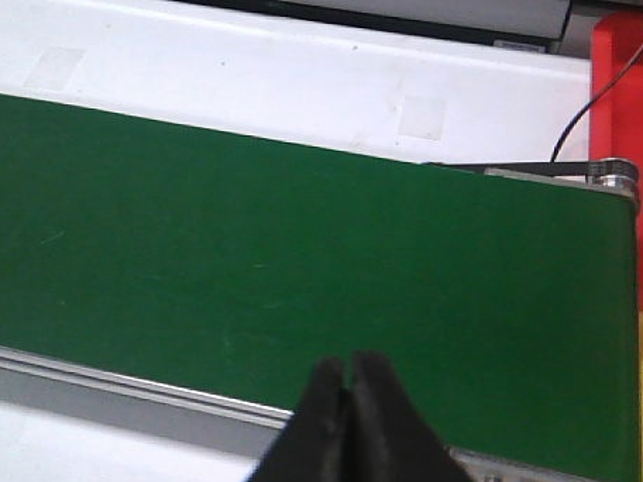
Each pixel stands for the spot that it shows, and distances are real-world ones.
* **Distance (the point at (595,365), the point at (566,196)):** 0.09 m
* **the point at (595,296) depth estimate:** 0.32 m
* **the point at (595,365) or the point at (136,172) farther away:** the point at (136,172)
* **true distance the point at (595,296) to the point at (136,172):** 0.24 m
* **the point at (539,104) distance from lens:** 0.49 m
